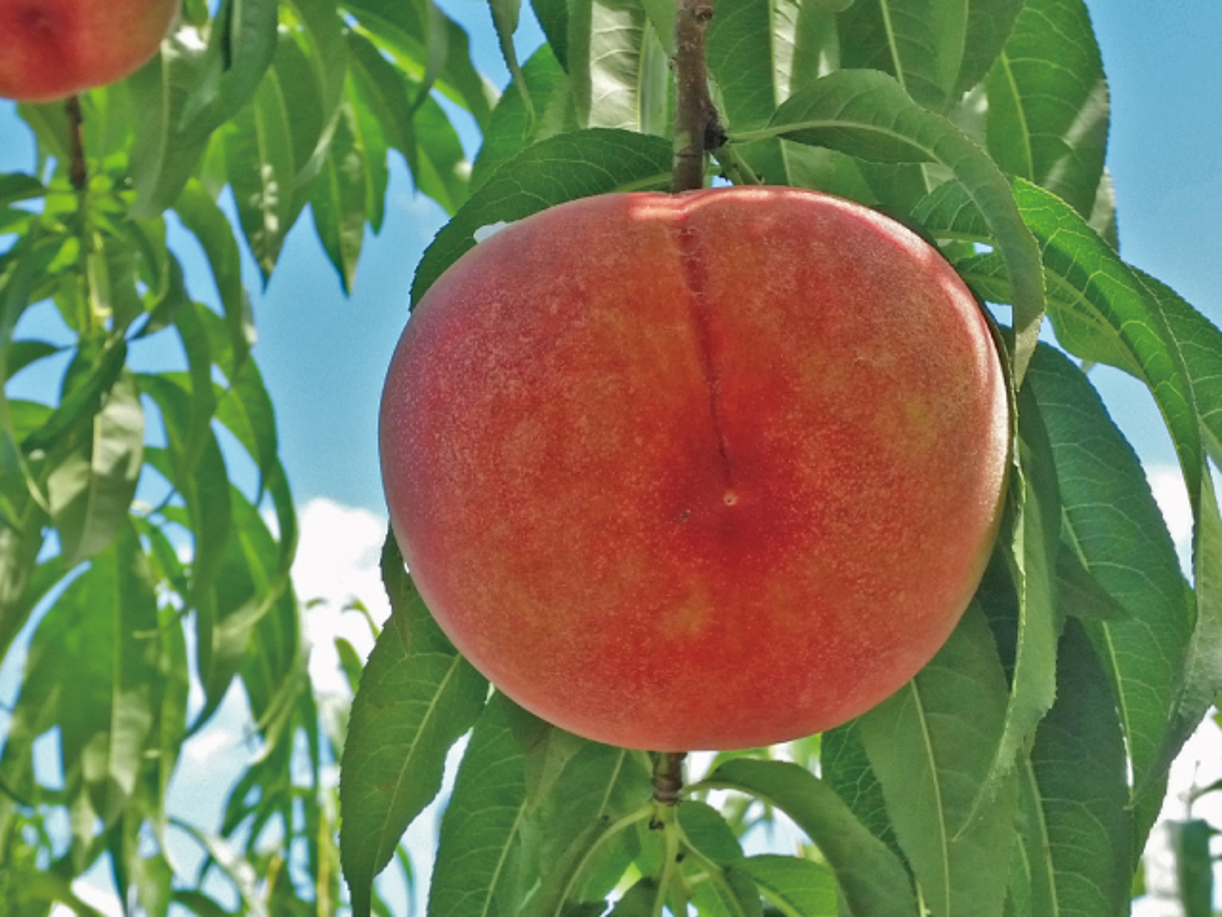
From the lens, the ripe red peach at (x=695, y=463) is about 271 millimetres away.
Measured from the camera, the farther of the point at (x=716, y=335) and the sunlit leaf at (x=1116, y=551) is the sunlit leaf at (x=1116, y=551).
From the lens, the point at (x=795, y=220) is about 285 millimetres away.
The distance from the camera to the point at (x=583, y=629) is 276 millimetres.
